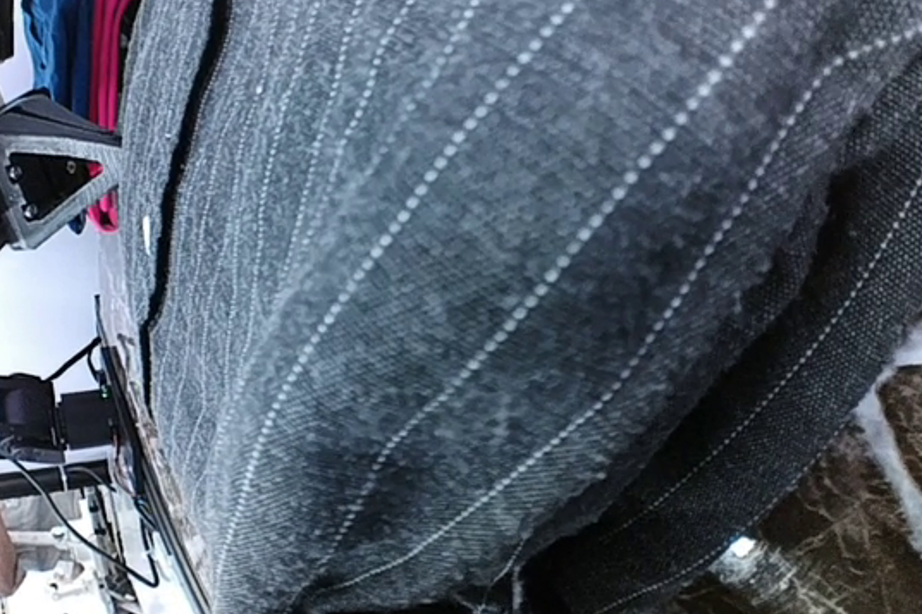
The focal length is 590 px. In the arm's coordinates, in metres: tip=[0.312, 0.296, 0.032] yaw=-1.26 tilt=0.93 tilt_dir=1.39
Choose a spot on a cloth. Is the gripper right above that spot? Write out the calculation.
Cloth: at (547, 191)
Spot straight below the gripper: (447, 569)
Error right in the image: about 0.037 m
Error up in the image: about 0.062 m
Image right, in the arm's axes = (cos(yaw), sin(yaw)) = (cos(-1.26), sin(-1.26)) = (0.306, -0.952)
Image up, in the arm's axes = (-sin(yaw), cos(yaw)) = (0.952, 0.306)
Move = error right * image right + error up * image up = 0.037 * (0.306, -0.952) + 0.062 * (0.952, 0.306) = (0.070, -0.016) m
New position = tip + move = (0.312, 0.296) + (0.070, -0.016) = (0.382, 0.280) m
Length of the move = sqrt(0.070^2 + (-0.016)^2) = 0.072 m
Lined up (within 0.02 m)? 0.072 >= 0.02, so no
